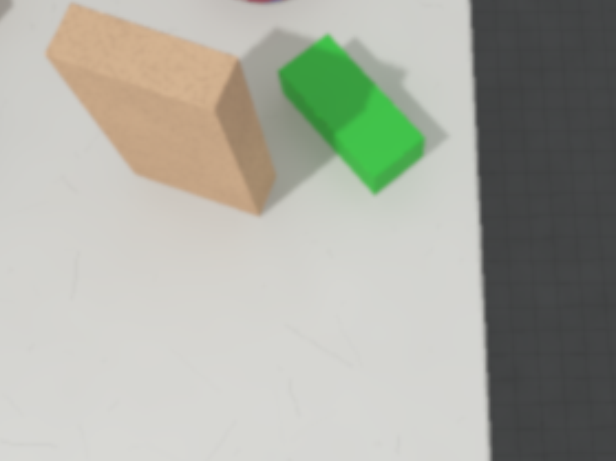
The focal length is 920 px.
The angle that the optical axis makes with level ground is 73 deg.
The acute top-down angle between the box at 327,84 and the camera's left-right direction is 51 deg.
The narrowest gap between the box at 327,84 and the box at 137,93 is 39 mm.
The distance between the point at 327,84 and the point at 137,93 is 158 mm.
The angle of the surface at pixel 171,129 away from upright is 0 deg.
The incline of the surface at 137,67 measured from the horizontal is 0 deg.
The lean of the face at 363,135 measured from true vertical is 90 deg.
